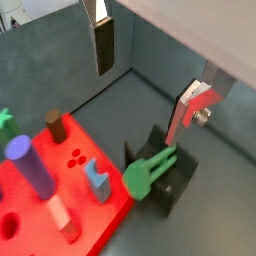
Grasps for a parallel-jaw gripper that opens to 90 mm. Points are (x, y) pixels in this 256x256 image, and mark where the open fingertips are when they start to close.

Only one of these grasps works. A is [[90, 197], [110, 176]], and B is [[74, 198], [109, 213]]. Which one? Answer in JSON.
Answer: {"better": "A", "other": "slips"}

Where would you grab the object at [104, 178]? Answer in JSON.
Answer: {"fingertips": [[80, 172], [117, 198]]}

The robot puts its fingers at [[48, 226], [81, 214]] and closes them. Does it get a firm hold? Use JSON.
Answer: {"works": true}

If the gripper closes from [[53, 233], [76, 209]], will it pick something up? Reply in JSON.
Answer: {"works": true}

